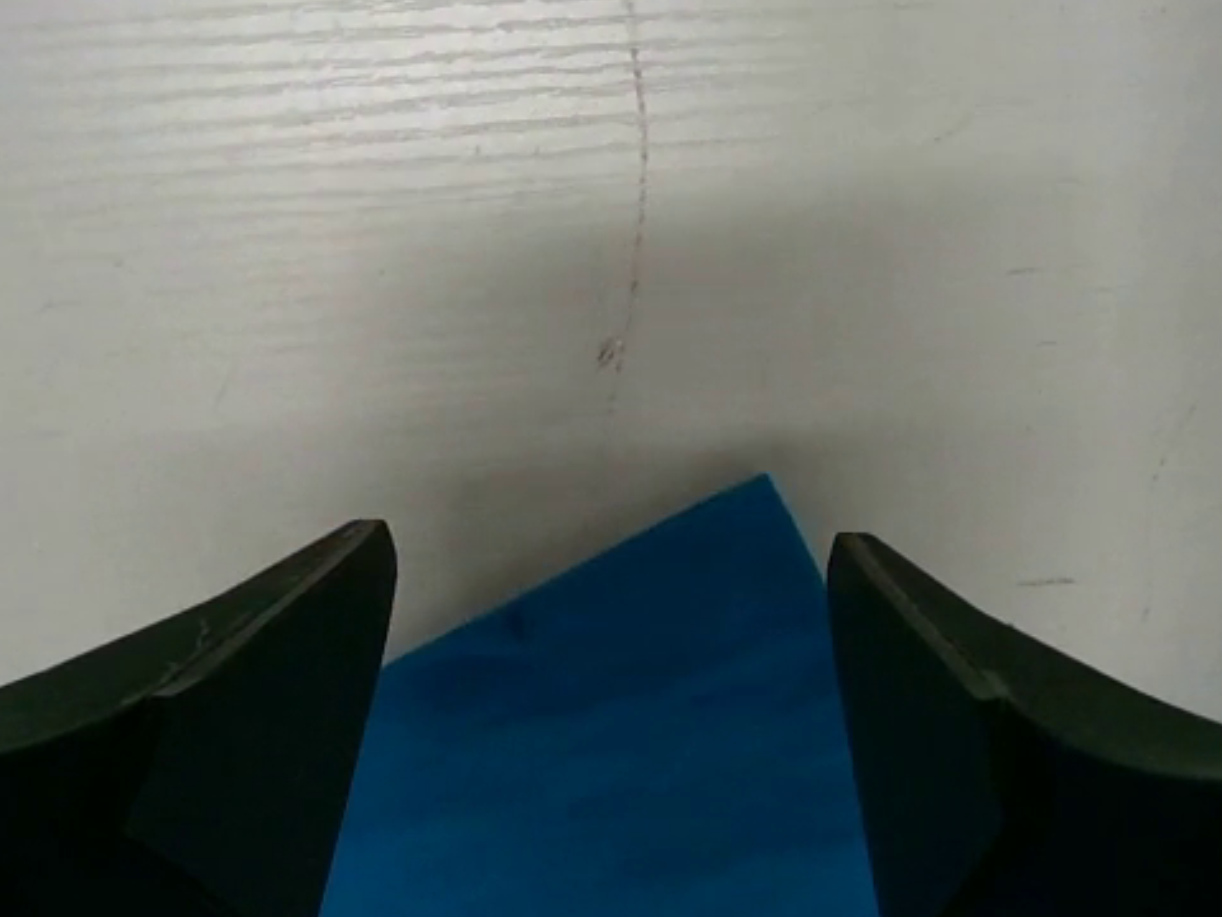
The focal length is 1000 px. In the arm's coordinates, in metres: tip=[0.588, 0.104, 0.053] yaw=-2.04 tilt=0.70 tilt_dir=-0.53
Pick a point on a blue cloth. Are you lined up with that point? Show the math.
Blue cloth: pixel (602, 844)
Spot straight below the gripper: (605, 502)
Gap right in the image ≈ -0.001 m
Gap up in the image ≈ -0.070 m
Image right, in the arm's axes = (cos(yaw), sin(yaw)) = (cos(-2.04), sin(-2.04)) = (-0.452, -0.892)
Image up, in the arm's axes = (-sin(yaw), cos(yaw)) = (0.892, -0.452)
Move = gap right × image right + gap up × image up = -0.001 × (-0.452, -0.892) + (-0.070) × (0.892, -0.452) = (-0.062, 0.033) m
New position = tip + move = (0.588, 0.104) + (-0.062, 0.033) = (0.526, 0.137) m
Length of the move = √((-0.062)² + 0.033²) = 0.070 m
Lined up (within 0.02 m)? 0.070 ≥ 0.02, so no
